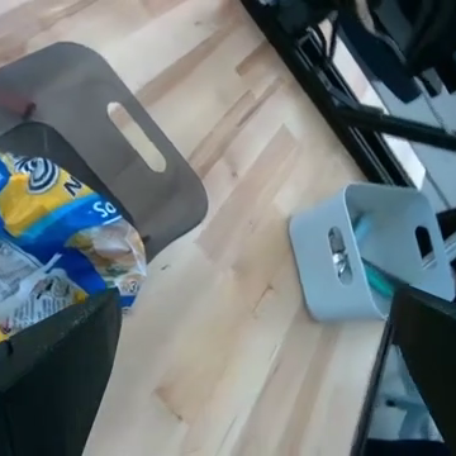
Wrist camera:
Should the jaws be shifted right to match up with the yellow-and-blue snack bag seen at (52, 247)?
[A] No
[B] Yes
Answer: [A]
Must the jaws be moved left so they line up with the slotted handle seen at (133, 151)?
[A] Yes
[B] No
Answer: [A]
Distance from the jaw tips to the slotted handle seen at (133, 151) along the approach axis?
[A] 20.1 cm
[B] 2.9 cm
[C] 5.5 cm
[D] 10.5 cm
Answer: [A]
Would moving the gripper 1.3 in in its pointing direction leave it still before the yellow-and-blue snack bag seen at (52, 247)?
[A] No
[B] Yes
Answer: [B]
